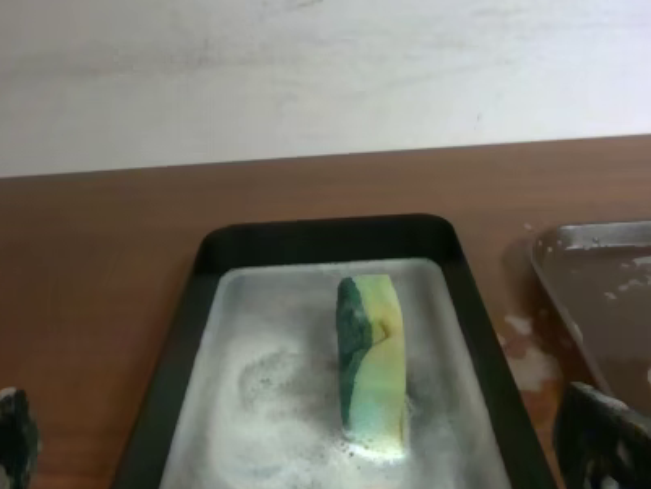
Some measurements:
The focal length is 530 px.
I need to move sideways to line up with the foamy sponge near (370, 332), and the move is 4.0 centimeters to the right.
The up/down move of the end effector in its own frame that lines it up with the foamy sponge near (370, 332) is 10.7 centimeters down.
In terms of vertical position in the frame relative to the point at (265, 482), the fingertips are further up.
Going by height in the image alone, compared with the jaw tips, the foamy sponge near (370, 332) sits higher.
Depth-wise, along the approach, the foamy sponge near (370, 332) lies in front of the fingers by 16.5 centimeters.
